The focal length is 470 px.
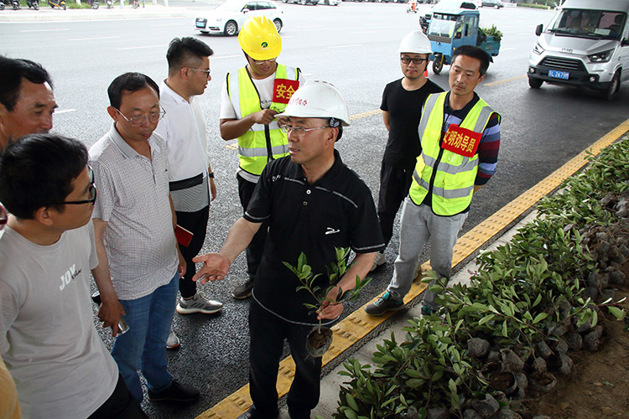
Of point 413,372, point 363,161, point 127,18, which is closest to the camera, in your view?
point 413,372

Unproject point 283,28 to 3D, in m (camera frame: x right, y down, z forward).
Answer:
(-1.32, -7.78, 20.11)

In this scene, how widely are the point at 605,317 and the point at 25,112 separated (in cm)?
356

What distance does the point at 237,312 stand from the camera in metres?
3.78

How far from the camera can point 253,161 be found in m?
3.63

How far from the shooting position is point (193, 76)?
10.6 ft

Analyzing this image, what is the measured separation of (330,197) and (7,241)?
137 cm

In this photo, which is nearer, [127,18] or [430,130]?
[430,130]

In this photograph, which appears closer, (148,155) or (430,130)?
(148,155)

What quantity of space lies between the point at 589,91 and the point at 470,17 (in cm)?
398

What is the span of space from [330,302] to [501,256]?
1.58 m

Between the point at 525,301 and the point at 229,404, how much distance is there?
1920mm

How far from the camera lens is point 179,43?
3217 millimetres

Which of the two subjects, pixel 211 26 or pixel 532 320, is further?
pixel 211 26

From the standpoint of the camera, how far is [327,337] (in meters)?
2.22

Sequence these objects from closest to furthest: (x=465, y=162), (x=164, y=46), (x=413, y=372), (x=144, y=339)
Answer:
(x=413, y=372) < (x=144, y=339) < (x=465, y=162) < (x=164, y=46)

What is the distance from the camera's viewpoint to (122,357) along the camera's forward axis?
252cm

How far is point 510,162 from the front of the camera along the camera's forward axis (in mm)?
7414

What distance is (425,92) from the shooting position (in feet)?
13.0

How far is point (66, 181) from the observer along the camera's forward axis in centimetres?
173

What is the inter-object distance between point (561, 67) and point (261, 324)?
38.8 ft

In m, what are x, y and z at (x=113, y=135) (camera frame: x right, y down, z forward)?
(-1.03, -0.38, 2.40)

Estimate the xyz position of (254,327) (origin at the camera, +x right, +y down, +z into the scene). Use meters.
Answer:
(-0.33, 0.65, 2.58)
